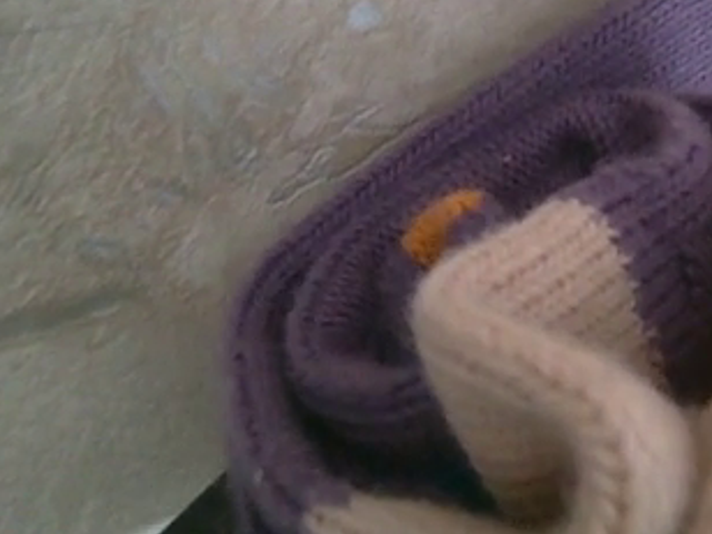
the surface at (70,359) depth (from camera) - 9.5 cm
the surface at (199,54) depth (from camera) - 8.9 cm
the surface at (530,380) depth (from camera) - 6.4 cm
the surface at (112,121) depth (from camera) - 8.8 cm
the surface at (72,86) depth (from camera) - 8.6 cm
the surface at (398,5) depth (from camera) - 9.4 cm
